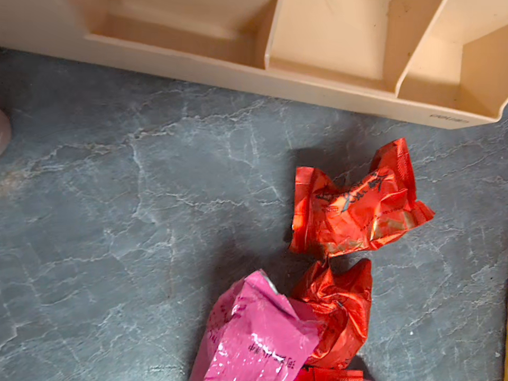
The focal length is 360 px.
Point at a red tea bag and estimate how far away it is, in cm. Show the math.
Pixel: (359, 218)
Opposite edges: (292, 221), (415, 186)
Span in the image = sqrt((415 - 292)^2 + (221 - 186)^2) = 128 px
Actual span: about 8.0 cm
Distance = focal length * actual span / span in the image = 360 * 8.0 / 128 = 22.5 cm
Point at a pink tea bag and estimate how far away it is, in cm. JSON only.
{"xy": [256, 347], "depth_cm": 18.3}
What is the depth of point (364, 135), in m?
0.259
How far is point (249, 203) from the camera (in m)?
0.231
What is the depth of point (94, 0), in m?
0.155
